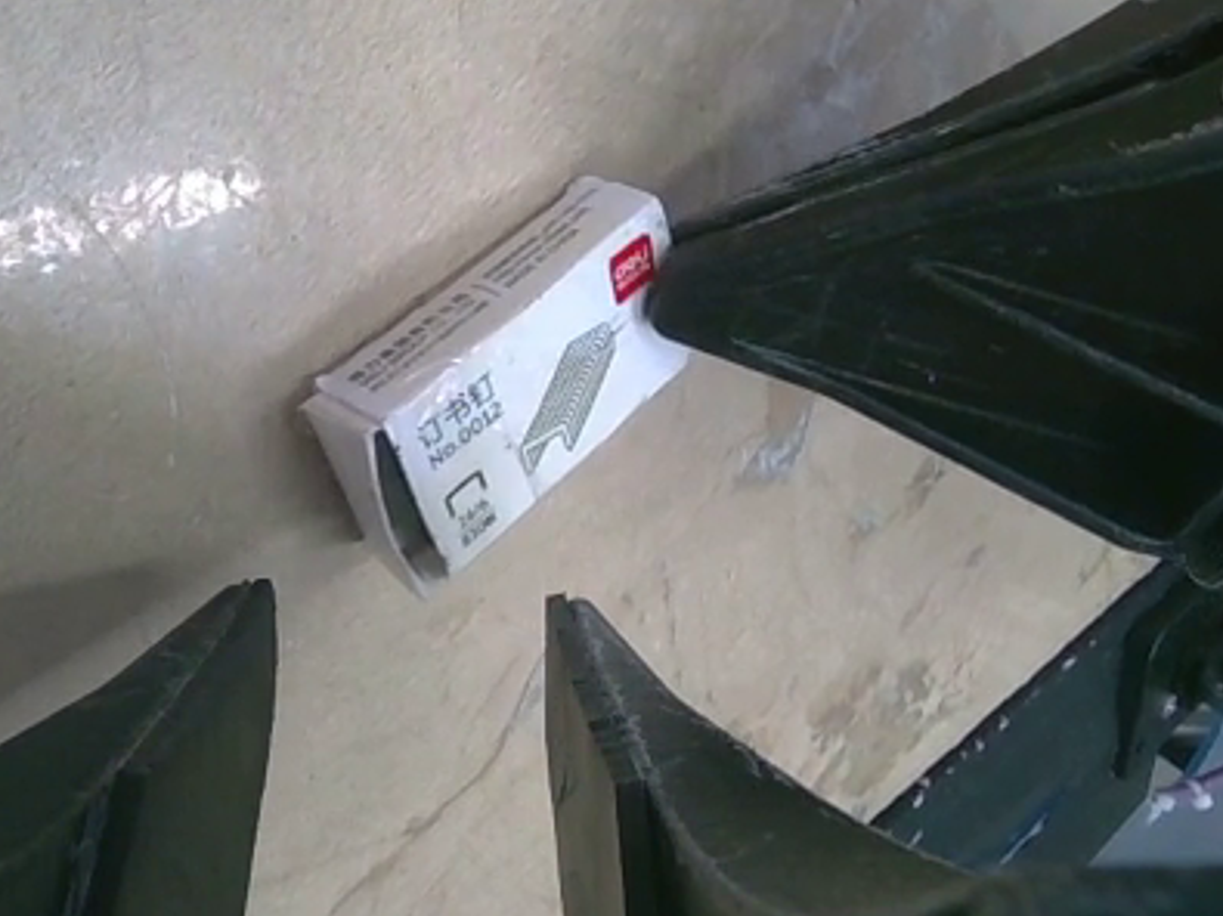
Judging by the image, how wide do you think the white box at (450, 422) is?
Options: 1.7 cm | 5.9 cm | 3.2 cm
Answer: 3.2 cm
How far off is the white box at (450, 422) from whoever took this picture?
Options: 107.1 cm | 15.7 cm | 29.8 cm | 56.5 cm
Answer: 15.7 cm
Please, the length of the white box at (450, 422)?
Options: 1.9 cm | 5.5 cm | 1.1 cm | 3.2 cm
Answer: 5.5 cm
